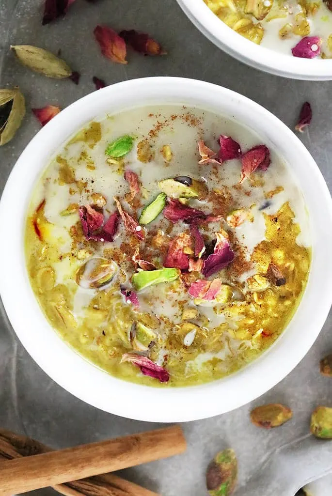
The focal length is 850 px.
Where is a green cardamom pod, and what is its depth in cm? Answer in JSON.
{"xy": [41, 61], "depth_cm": 26.0}
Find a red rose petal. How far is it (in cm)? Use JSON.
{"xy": [147, 366], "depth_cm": 25.4}
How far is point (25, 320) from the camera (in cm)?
24.9
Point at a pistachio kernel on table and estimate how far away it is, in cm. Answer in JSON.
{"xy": [270, 415], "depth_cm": 27.4}
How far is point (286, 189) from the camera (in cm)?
25.0
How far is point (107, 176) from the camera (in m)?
0.25
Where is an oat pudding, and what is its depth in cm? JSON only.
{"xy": [168, 244], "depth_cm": 25.3}
